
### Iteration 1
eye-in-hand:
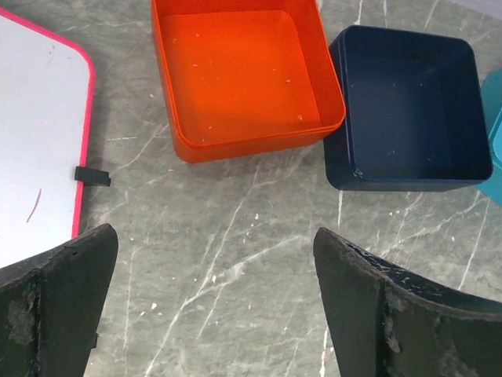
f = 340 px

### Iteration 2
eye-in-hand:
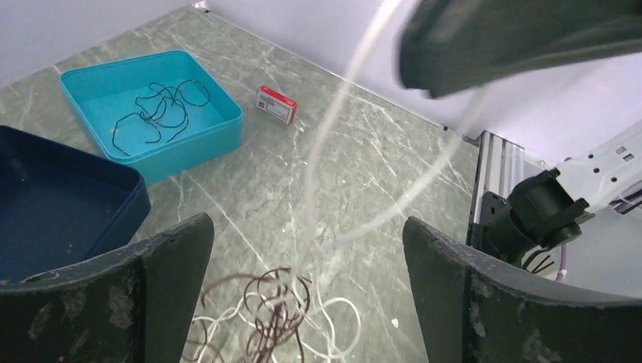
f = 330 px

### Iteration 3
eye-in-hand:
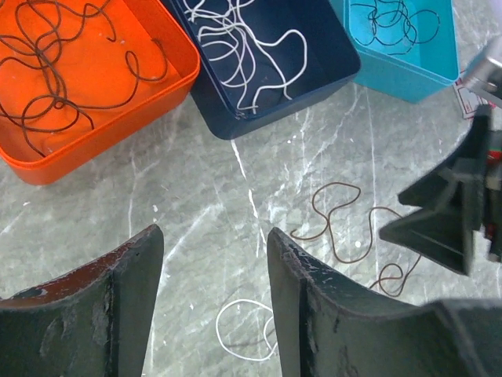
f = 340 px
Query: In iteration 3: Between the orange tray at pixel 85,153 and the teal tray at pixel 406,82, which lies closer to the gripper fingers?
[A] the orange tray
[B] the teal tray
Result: [A] the orange tray
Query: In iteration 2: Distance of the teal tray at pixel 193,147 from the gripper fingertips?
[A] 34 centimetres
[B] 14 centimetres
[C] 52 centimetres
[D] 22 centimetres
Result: [A] 34 centimetres
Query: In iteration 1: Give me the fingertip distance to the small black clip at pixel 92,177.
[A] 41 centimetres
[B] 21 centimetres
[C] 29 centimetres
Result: [B] 21 centimetres
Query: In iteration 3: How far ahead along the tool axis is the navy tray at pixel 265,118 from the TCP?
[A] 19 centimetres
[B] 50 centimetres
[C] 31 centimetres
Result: [A] 19 centimetres
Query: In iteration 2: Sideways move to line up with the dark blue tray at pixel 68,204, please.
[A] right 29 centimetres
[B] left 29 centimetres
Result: [B] left 29 centimetres
